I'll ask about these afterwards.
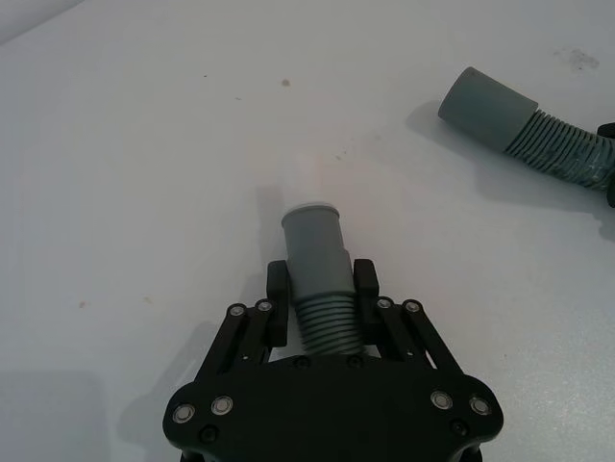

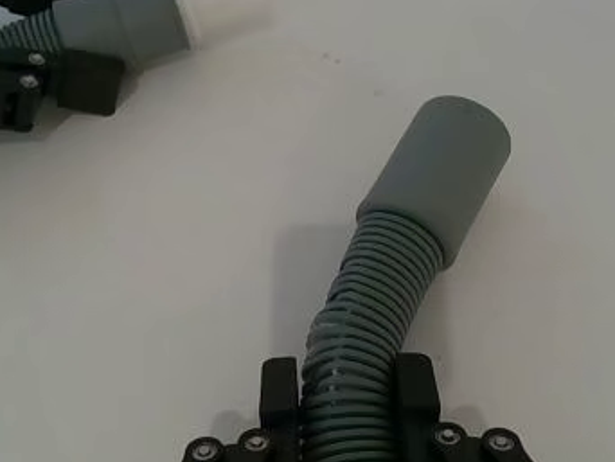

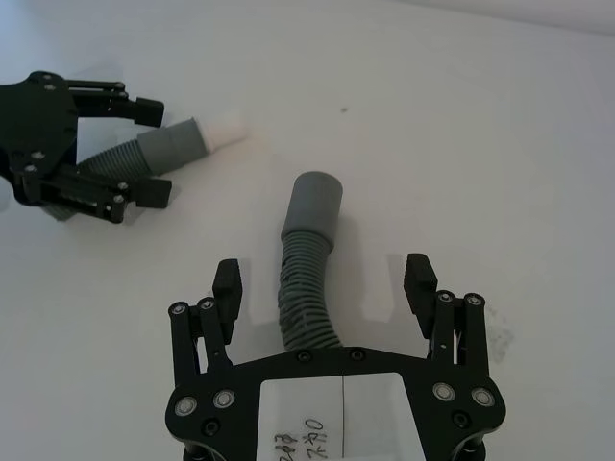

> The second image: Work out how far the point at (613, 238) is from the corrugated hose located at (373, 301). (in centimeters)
My estimate is 6.4 cm.
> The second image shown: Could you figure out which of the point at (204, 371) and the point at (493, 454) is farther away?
The point at (204, 371) sits farther back.
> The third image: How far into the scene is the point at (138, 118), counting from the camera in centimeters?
Approximately 24.3 cm.
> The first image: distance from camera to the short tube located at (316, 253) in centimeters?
Around 13.5 cm.
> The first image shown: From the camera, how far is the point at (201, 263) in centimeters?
14.0 cm, roughly.
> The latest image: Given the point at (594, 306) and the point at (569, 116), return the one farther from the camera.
The farther one is the point at (569, 116).
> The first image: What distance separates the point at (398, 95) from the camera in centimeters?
Somewhere near 18.7 cm.
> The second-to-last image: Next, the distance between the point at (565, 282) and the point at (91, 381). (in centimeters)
Close to 11.9 cm.
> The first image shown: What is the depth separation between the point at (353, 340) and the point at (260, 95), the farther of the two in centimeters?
The point at (260, 95) sits 5.2 cm further back.
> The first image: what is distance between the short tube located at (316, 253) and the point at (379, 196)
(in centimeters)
Close to 4.1 cm.
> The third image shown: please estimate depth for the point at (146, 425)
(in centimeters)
Roughly 16.5 cm from the viewpoint.
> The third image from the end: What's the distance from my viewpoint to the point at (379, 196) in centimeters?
About 15.7 cm from the camera.
